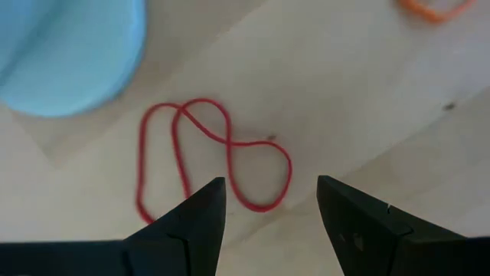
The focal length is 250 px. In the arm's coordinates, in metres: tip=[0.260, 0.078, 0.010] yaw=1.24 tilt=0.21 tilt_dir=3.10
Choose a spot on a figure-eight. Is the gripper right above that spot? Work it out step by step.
Figure-eight: pixel (229, 143)
Where the gripper would land: (268, 169)
Offset right in the picture ≈ -0.022 m
Offset up in the picture ≈ 0.014 m
Picture right, in the arm's axes = (cos(yaw), sin(yaw)) = (cos(1.24), sin(1.24)) = (0.325, 0.946)
Picture up, in the arm's axes = (-sin(yaw), cos(yaw)) = (-0.946, 0.325)
Move = offset right × picture right + offset up × picture up = -0.022 × (0.325, 0.946) + 0.014 × (-0.946, 0.325) = (-0.020, -0.016) m
Target = tip + move = (0.260, 0.078) + (-0.020, -0.016) = (0.240, 0.062) m
Length of the move = √((-0.020)² + (-0.016)²) = 0.026 m
Lined up (within 0.02 m)? 0.026 ≥ 0.02, so no
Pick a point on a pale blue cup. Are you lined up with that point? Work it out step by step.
Pale blue cup: pixel (69, 50)
Where the gripper would land: (268, 169)
Offset right in the picture ≈ -0.099 m
Offset up in the picture ≈ 0.062 m
Picture right, in the arm's axes = (cos(yaw), sin(yaw)) = (cos(1.24), sin(1.24)) = (0.325, 0.946)
Picture up, in the arm's axes = (-sin(yaw), cos(yaw)) = (-0.946, 0.325)
Move = offset right × picture right + offset up × picture up = -0.099 × (0.325, 0.946) + 0.062 × (-0.946, 0.325) = (-0.091, -0.074) m
Target = tip + move = (0.260, 0.078) + (-0.091, -0.074) = (0.169, 0.004) m
Length of the move = √((-0.091)² + (-0.074)²) = 0.117 m
Lined up (within 0.02 m)? 0.117 ≥ 0.02, so no
